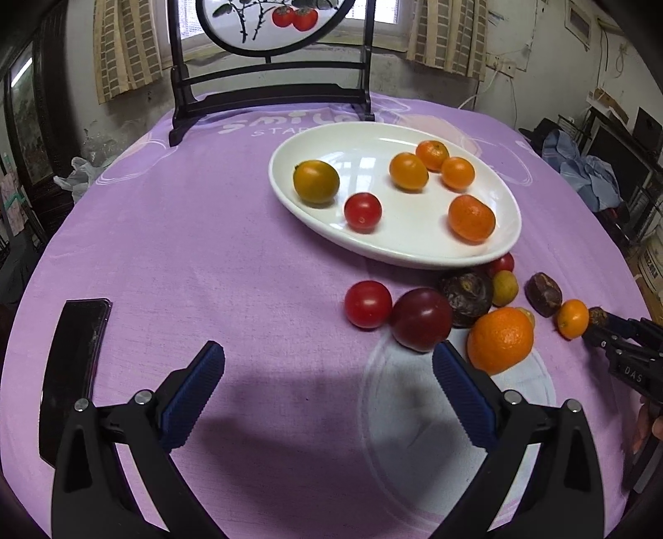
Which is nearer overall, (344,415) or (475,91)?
(344,415)

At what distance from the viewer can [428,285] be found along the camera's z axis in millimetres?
180

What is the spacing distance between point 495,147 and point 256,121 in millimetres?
436

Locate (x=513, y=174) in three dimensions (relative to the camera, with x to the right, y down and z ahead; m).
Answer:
(0.295, -0.156, 0.303)

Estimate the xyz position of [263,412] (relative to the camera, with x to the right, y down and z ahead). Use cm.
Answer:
(-3.6, 7.8, 12.4)

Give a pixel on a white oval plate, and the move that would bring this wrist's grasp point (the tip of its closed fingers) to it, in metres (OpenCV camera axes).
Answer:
[406, 236], offset (0.066, -0.065, 0.072)

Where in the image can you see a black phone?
(74, 365)

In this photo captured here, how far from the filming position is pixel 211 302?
0.165 metres

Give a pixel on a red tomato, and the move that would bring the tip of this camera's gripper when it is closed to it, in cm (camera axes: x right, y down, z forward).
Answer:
(362, 211), offset (2.6, -8.0, 5.4)

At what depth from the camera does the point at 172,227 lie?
20.8cm

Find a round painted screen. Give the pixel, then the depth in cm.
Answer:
[269,95], 37.3 cm

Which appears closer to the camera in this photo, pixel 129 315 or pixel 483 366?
pixel 483 366

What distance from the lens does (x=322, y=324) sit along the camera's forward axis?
6.30 inches

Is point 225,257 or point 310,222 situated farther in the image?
point 225,257

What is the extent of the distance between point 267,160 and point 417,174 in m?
0.171

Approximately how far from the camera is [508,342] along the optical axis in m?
0.114

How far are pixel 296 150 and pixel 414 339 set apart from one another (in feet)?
0.746

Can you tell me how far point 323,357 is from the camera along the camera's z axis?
14.7 centimetres

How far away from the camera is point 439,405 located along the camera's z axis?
0.128 m

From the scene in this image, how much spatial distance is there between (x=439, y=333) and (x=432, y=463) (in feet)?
0.256

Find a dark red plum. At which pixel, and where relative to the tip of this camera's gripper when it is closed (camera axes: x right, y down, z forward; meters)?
(422, 319), offset (0.052, -0.010, 0.000)

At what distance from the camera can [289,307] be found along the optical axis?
0.546 ft
